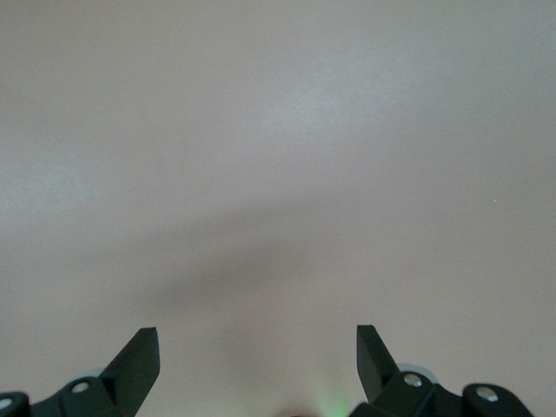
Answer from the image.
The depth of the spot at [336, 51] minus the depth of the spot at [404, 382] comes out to 18.6 inches.
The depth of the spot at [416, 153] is 23.7 inches.
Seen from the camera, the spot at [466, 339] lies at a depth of 25.9 inches.
